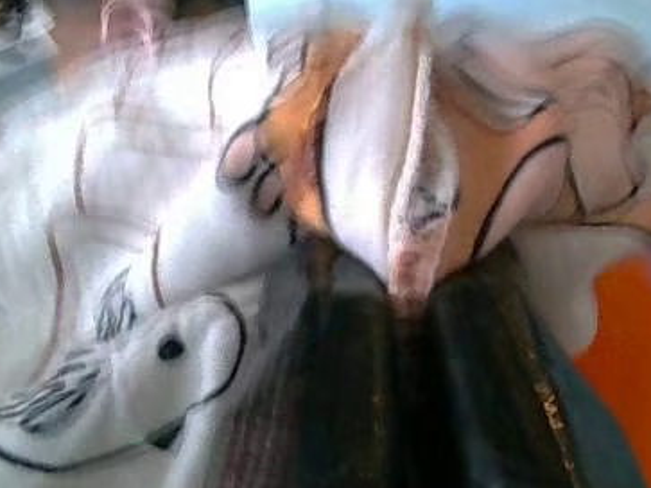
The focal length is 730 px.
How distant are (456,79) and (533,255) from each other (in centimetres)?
2.4

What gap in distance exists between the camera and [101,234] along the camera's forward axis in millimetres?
126

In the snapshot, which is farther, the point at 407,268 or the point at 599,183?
the point at 599,183

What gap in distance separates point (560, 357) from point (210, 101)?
0.236ft

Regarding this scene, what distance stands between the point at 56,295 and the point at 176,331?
0.138 ft

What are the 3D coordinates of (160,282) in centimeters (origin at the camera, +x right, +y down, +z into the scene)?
(-2.4, 0.6, 10.8)

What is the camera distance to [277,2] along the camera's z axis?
340 millimetres

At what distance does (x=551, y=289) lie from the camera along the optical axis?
8.7cm

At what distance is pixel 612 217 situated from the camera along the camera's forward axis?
0.105 metres

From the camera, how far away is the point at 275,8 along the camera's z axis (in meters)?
0.342

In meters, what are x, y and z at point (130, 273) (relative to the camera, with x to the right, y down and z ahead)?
(-0.031, 0.005, 0.117)

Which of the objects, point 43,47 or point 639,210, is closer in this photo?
point 639,210

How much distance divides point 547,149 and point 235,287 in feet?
0.148

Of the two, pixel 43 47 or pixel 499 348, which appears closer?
pixel 499 348

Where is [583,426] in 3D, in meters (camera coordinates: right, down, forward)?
(0.022, 0.015, 0.062)

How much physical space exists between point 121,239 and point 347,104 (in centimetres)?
5.5

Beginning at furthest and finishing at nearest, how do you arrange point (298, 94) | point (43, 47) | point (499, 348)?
point (43, 47) → point (298, 94) → point (499, 348)

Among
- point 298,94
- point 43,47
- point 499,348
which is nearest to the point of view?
point 499,348

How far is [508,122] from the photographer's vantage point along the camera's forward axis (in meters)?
0.088

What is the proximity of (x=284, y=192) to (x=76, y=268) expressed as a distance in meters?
0.052

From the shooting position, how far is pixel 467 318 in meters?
0.069

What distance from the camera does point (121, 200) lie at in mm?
124

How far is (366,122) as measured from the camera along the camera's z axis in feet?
0.278
